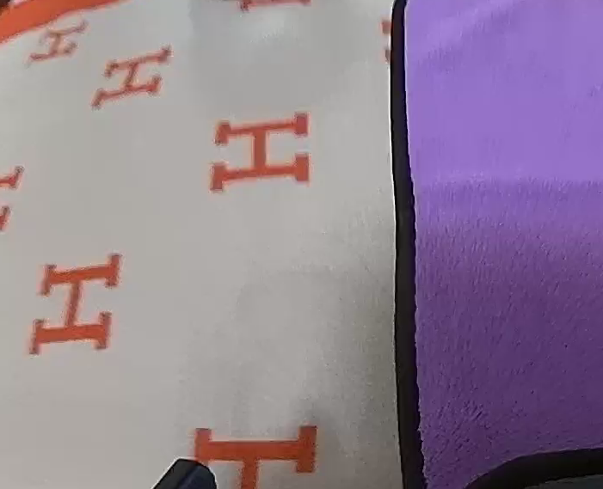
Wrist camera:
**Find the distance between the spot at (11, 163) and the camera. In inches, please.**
11.5

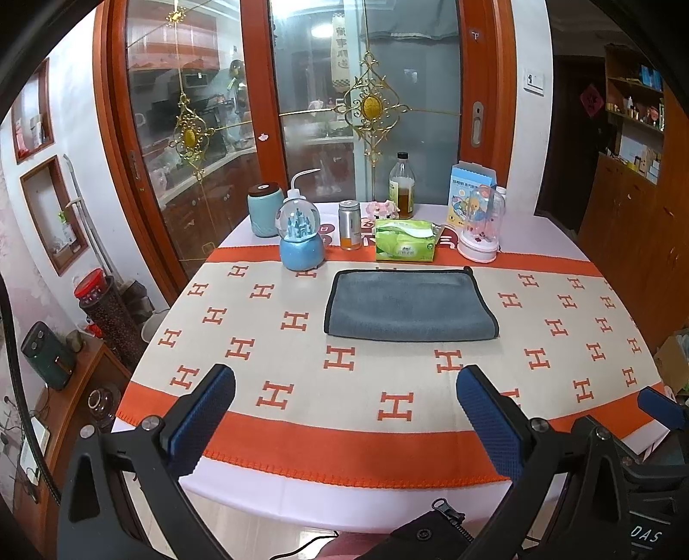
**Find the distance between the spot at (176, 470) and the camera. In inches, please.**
2.2

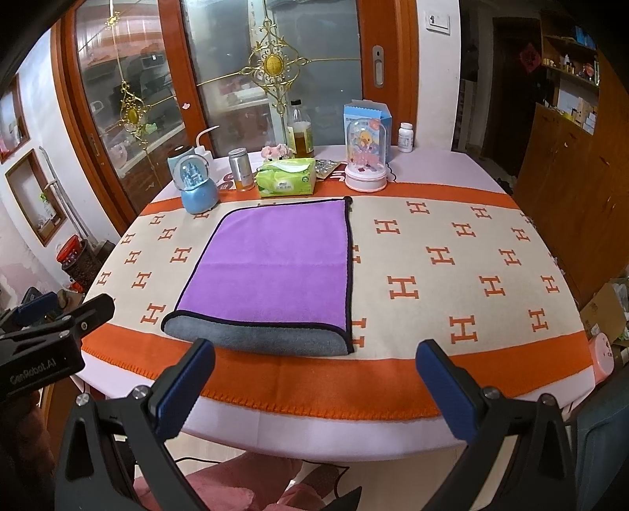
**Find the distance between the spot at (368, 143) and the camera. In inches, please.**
18.7

